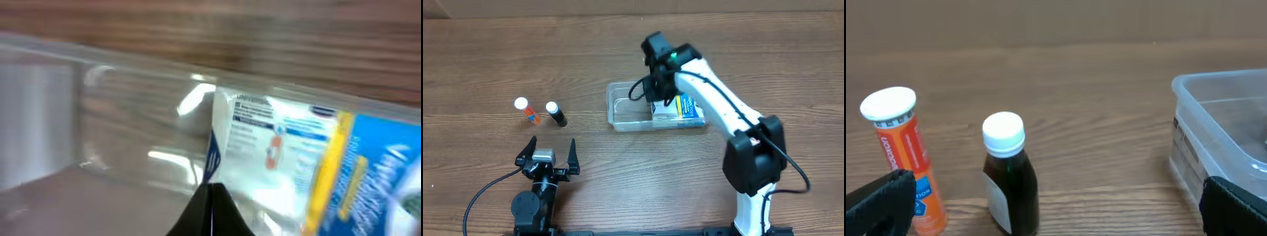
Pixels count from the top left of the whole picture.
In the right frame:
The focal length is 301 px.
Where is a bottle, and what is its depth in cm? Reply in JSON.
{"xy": [1011, 183], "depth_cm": 22.1}
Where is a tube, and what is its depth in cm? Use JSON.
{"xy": [900, 156], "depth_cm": 20.4}
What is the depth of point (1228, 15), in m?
0.624
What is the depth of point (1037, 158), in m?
0.340
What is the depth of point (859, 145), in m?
0.361
